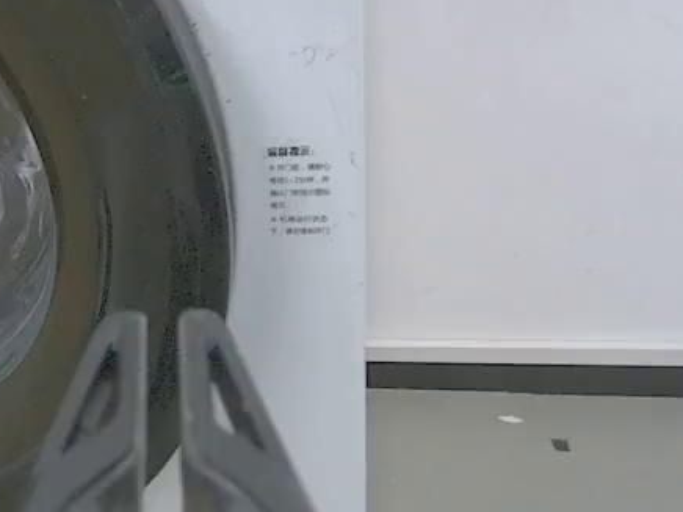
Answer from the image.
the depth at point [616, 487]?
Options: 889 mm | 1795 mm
889 mm
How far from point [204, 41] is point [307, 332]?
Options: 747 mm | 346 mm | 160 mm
160 mm
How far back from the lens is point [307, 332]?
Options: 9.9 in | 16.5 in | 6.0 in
16.5 in
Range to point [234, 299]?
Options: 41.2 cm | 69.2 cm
41.2 cm
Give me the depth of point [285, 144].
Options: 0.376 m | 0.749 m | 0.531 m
0.376 m
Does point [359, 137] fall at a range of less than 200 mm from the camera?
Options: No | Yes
No
